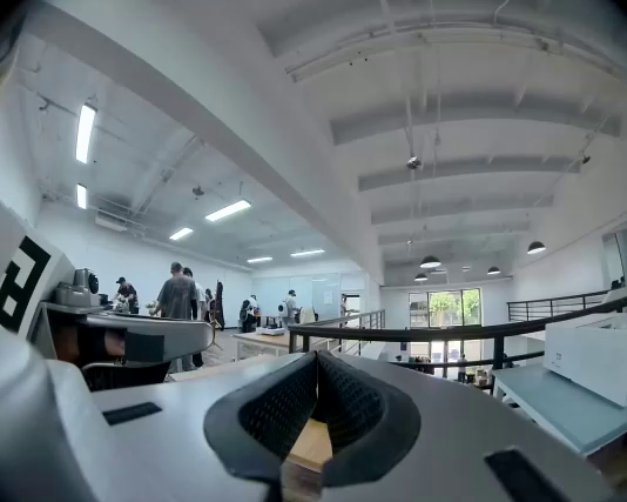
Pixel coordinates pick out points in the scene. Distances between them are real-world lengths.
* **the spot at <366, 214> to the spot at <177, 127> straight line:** 4.27 meters.
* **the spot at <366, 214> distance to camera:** 4.47 meters.
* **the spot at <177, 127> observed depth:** 1.99 meters.
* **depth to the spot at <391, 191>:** 3.82 meters.
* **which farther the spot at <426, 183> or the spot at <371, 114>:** The spot at <426, 183>.
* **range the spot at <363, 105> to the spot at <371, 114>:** 0.20 meters.
